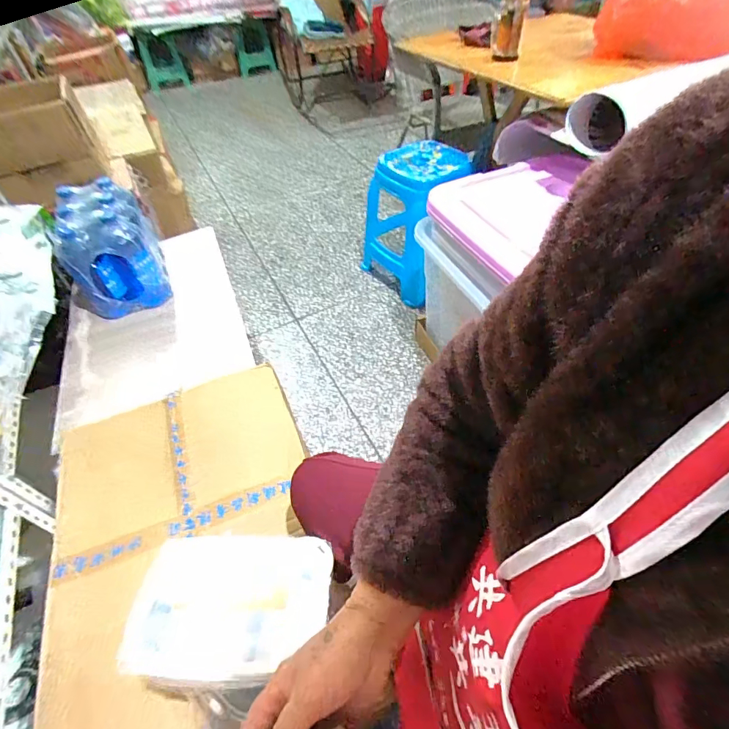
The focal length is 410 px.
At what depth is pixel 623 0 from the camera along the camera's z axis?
104.6cm

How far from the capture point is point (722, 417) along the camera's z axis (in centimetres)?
14.4

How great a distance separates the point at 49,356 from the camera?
1.12m

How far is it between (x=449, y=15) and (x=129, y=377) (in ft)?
6.75

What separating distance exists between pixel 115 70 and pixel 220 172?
63.8 cm

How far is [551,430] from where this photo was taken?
193mm

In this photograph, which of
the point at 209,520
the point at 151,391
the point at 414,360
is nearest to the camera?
the point at 209,520

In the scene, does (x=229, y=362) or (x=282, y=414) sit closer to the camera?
(x=282, y=414)

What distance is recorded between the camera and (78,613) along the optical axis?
0.62 meters

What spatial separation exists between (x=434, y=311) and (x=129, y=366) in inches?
36.42

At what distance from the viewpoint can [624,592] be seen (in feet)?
0.53

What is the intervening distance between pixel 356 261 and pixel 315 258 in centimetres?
18.0

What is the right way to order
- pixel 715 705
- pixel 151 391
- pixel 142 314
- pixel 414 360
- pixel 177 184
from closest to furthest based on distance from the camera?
pixel 715 705
pixel 151 391
pixel 142 314
pixel 414 360
pixel 177 184

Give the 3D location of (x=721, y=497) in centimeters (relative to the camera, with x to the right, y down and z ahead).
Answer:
(12.2, 4.6, 14.1)

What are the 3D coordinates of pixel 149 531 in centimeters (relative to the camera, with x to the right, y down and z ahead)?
(-37.8, 29.3, 72.3)

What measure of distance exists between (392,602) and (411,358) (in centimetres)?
109.9

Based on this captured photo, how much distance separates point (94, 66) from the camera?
190.8 cm

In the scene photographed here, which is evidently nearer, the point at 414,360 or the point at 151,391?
the point at 151,391

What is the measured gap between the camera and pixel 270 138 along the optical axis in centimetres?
242.9

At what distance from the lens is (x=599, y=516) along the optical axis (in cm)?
17.6

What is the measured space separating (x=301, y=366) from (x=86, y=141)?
0.93m

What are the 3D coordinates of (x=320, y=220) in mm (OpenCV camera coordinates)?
(-211, -684, 1956)

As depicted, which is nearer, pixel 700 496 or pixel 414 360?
pixel 700 496
